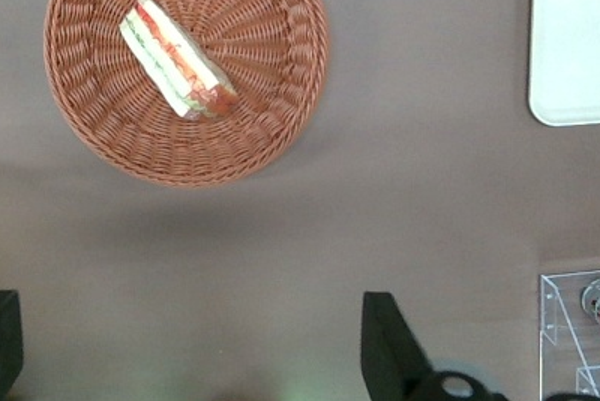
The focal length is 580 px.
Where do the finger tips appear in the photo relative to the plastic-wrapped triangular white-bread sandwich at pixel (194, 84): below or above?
Below
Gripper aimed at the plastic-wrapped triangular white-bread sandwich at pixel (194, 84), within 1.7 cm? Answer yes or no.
No
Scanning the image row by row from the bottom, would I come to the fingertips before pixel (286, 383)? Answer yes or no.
No
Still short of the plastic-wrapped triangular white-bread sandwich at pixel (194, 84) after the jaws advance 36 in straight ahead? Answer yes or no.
No
